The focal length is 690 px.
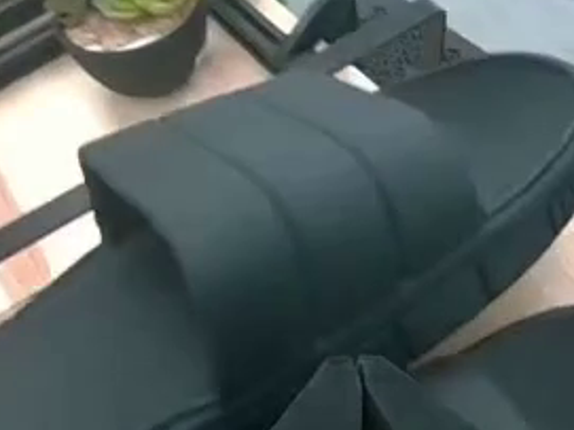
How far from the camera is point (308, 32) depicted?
46.1 centimetres

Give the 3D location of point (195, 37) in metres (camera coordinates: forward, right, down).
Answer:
(0.460, -0.060, -0.116)

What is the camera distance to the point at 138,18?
17.15 inches

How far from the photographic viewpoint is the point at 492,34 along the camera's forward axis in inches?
66.48

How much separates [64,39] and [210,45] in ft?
0.340

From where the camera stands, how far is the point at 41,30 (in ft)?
1.723

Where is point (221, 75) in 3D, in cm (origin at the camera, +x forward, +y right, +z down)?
(48.9, -4.6, -9.7)

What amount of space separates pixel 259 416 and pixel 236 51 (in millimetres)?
381

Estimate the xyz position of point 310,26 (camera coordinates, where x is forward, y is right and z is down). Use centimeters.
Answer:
(46.0, 1.5, -12.3)

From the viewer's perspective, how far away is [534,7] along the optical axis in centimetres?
172.6

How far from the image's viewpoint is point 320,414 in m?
0.081

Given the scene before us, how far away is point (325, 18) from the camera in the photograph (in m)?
0.465

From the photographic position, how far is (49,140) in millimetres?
479

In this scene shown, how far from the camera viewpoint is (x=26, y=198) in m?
0.452

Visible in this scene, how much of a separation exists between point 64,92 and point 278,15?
0.164 meters
